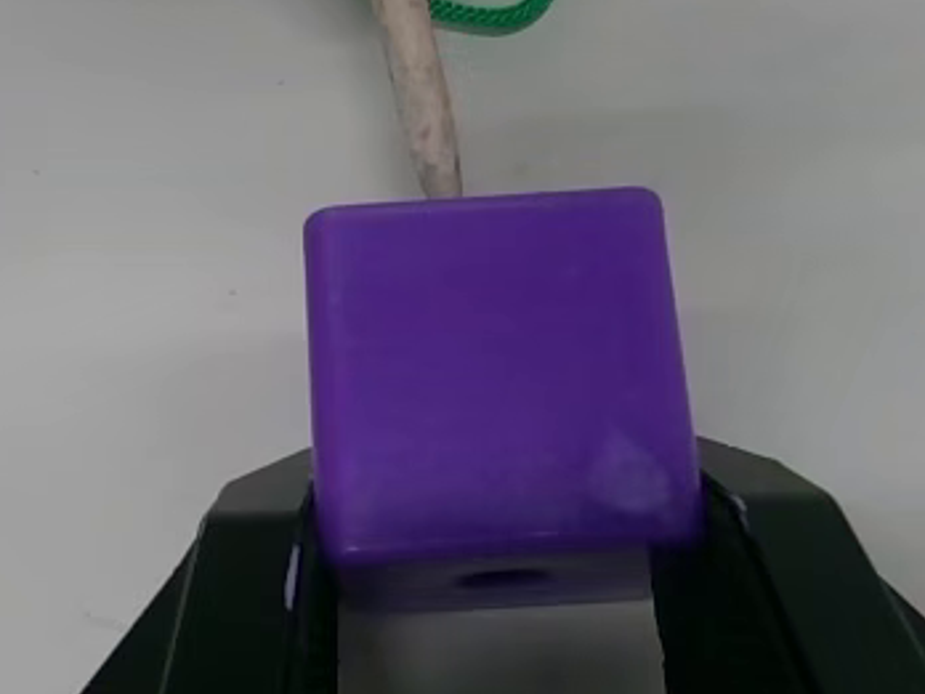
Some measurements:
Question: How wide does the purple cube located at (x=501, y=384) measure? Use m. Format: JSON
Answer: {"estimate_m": 0.028}

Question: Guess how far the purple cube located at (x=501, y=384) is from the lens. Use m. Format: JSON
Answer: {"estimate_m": 0.078}

